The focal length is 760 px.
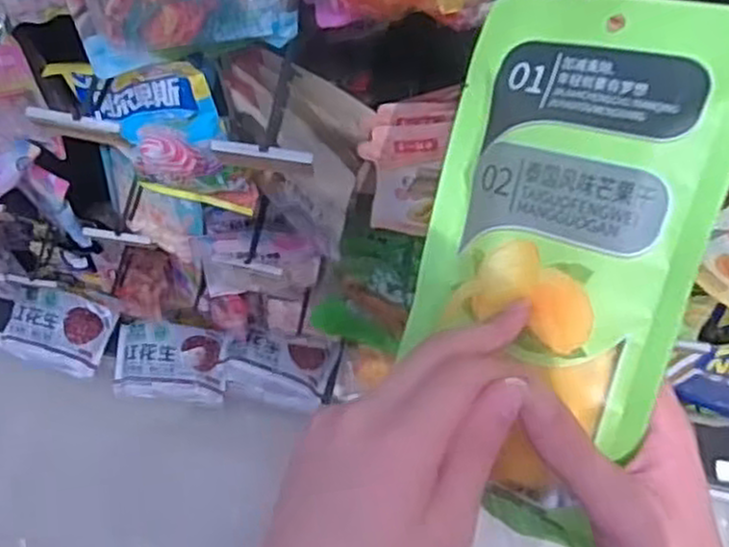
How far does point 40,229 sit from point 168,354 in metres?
0.328

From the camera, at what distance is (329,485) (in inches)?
11.95

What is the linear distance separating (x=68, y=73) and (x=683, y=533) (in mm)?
601

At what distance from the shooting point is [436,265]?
0.399 m

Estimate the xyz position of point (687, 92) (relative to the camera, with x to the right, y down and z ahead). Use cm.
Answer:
(13.0, -7.5, 33.3)

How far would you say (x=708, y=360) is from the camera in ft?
3.347

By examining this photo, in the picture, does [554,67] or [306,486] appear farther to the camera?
[554,67]

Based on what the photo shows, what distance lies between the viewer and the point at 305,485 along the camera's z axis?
1.034 ft

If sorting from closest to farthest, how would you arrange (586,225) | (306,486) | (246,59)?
(306,486) → (586,225) → (246,59)

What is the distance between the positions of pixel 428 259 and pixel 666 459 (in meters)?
0.137

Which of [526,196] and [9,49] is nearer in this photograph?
[526,196]

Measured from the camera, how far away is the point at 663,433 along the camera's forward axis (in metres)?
0.347

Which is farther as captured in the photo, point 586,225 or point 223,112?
point 223,112

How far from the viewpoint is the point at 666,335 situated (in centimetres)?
34.6

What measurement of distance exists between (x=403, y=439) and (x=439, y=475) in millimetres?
19

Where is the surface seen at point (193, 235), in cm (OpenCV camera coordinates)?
(-22.9, -5.1, 98.3)

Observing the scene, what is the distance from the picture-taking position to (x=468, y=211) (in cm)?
38.6

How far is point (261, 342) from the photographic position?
135.8 cm

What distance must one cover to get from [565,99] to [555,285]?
84 millimetres

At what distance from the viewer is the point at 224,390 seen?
1.380m

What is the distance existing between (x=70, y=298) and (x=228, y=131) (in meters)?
0.776

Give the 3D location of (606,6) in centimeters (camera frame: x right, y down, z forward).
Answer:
(10.5, -12.0, 35.3)

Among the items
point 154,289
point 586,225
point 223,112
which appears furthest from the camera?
point 154,289
